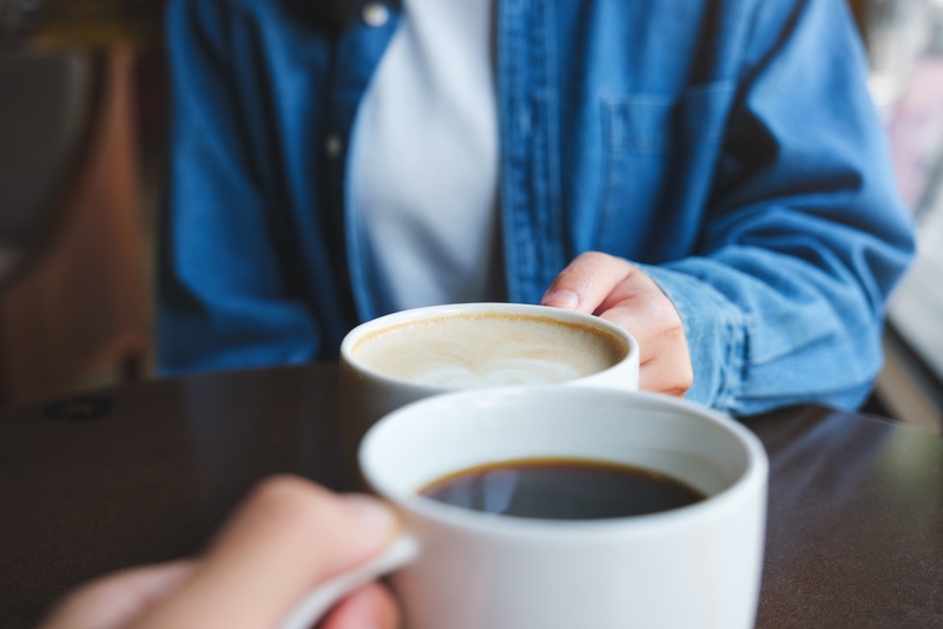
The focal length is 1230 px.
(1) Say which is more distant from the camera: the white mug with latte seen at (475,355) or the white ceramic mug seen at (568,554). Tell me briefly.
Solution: Farther: the white mug with latte
